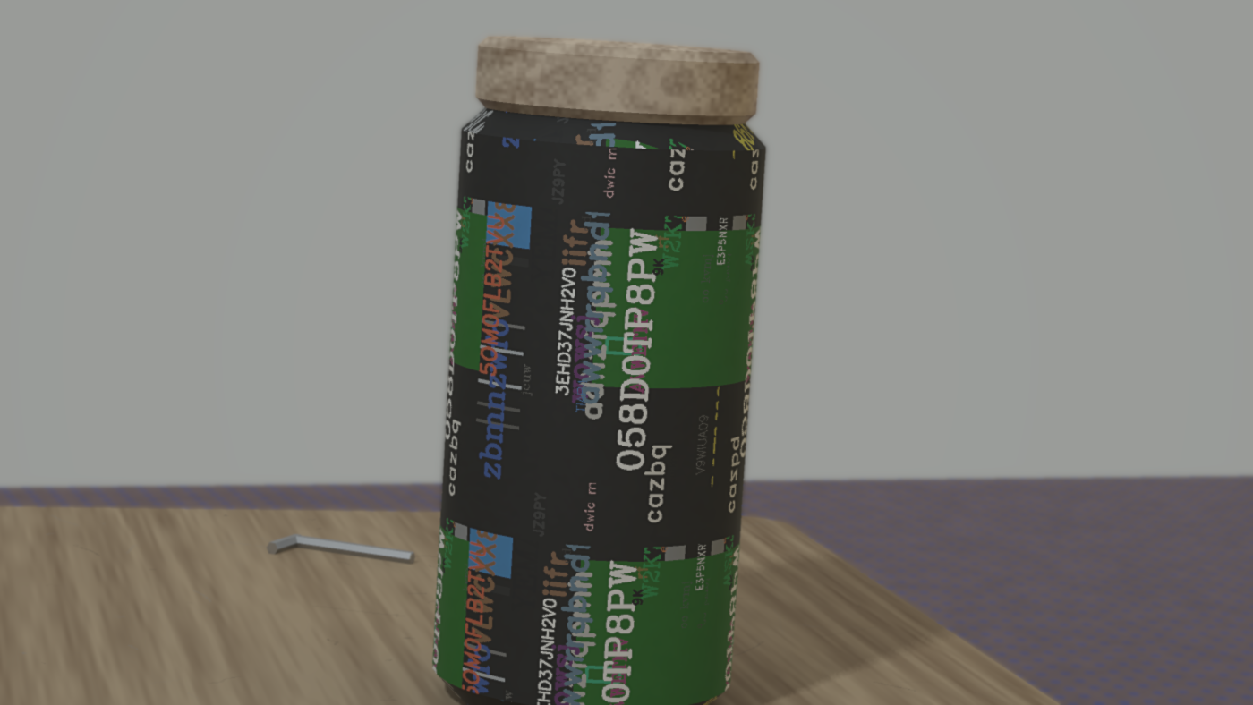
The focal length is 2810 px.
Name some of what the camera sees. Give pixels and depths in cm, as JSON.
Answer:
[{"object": "hex key", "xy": [340, 548], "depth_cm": 75.3}]

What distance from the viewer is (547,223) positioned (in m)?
0.57

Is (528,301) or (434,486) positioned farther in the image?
(434,486)

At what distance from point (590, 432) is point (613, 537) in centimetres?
2.2

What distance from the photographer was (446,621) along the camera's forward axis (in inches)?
23.73

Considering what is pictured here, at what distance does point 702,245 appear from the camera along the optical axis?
0.58m

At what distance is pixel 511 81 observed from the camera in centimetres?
58.1

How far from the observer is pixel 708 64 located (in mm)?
577

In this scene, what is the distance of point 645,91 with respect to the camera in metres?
0.57

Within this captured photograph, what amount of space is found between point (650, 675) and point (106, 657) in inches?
5.05

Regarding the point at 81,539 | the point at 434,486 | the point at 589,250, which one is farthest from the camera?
the point at 434,486

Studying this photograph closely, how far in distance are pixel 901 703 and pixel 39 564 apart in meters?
0.23

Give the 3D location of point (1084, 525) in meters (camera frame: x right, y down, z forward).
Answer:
(0.854, 0.323, 5.245)

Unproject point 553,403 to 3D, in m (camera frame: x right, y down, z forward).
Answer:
(-0.015, 0.010, 0.579)

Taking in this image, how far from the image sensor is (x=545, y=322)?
577 millimetres

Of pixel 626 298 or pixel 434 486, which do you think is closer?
pixel 626 298

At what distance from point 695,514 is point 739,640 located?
10.2 centimetres

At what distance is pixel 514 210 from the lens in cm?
57.9
